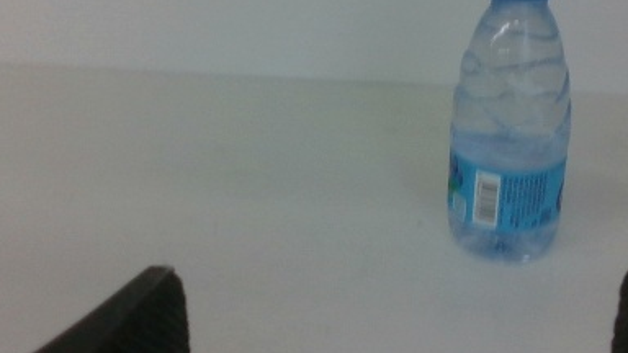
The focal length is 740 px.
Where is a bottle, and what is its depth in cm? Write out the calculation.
Location: (509, 126)
Edge pixels: (453, 104), (570, 112)
Size in pixels = √((570 − 453)² + (112 − 104)²) = 117 px
Real size ≈ 6.2 cm
Distance = focal length × real size ÷ size in pixels = 740 × 6.2 ÷ 117 = 39.2 cm
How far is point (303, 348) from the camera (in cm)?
35.4
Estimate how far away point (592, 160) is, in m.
0.529
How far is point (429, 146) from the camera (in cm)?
55.3
